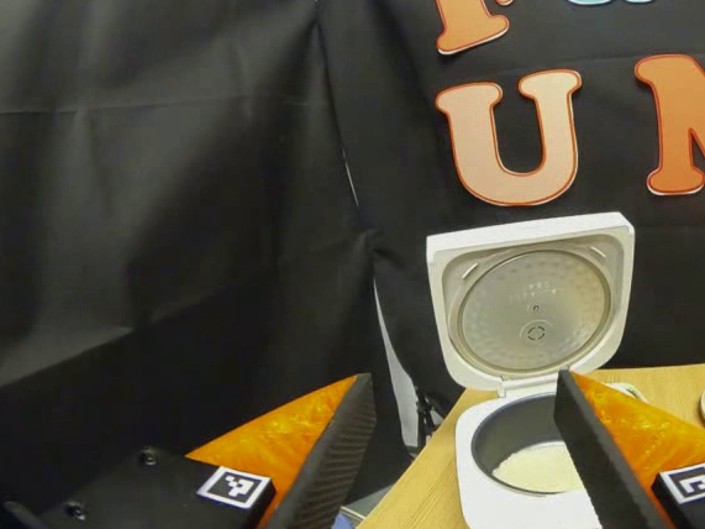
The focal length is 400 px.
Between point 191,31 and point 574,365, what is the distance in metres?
0.984

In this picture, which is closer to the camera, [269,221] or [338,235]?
[269,221]

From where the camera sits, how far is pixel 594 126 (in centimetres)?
62.4

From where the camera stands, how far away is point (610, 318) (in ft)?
1.318

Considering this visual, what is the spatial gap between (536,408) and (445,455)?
217 millimetres

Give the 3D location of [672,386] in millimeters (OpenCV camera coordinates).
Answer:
(562, 287, 523)

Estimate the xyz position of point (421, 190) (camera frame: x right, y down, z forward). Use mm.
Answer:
(172, -211, 971)

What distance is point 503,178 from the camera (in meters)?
0.799

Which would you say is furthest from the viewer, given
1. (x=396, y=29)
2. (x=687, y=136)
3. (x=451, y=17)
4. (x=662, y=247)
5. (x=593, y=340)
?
(x=396, y=29)

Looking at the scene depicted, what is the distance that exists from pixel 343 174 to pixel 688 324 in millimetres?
951

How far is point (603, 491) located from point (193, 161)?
30.16 inches

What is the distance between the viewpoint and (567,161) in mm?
687

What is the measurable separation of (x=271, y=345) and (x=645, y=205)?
2.757 feet

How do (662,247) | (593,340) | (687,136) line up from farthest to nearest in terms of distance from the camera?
(662,247), (687,136), (593,340)

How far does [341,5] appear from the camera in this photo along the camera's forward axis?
36.15 inches

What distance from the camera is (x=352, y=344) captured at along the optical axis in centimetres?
105.2

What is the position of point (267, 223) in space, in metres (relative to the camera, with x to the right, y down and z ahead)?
(-0.185, -0.095, 0.831)

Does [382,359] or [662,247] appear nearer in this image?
[662,247]

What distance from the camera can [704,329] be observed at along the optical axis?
0.587 metres

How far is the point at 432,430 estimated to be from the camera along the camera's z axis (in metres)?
1.323

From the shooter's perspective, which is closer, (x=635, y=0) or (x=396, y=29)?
(x=635, y=0)

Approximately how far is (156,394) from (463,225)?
790 mm

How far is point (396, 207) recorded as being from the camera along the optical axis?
1.022 meters
